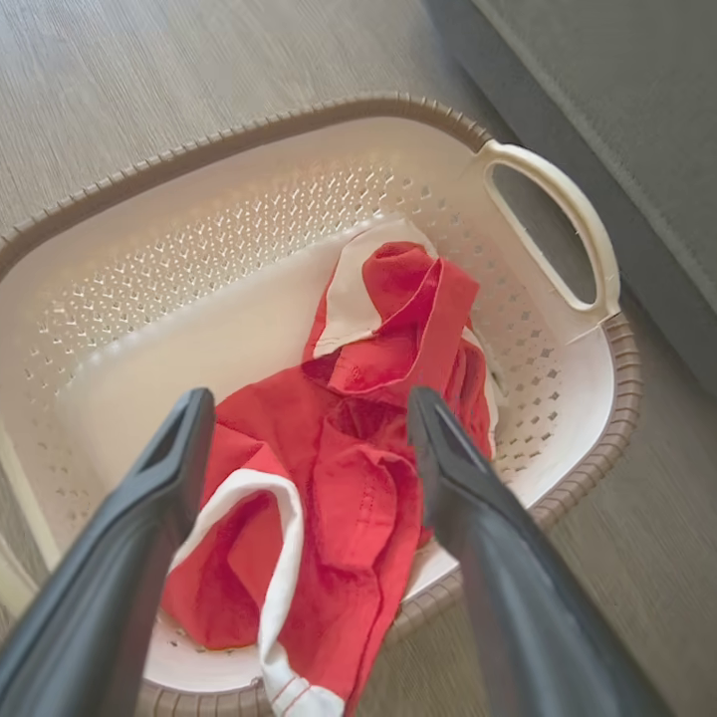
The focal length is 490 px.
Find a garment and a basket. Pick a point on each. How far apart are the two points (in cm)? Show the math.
Garment: at (348, 534), depth ≈ 22.1 cm
Basket: at (201, 217), depth ≈ 27.8 cm
Difference across the image ≈ 17.8 cm
Depth difference = 27.8 - 22.1 = 5.7 cm
Total distance = sqrt(difference across the image^2 + depth difference^2) = sqrt(17.8^2 + 5.7^2) = 18.7 cm
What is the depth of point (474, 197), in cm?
29.1
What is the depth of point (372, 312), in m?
0.294
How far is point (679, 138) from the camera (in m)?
0.283
